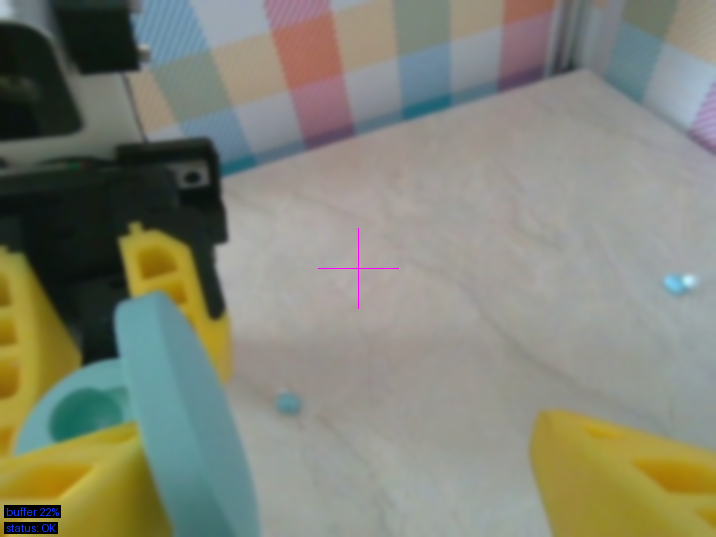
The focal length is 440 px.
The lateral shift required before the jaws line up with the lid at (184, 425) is 0.030 m to the left.
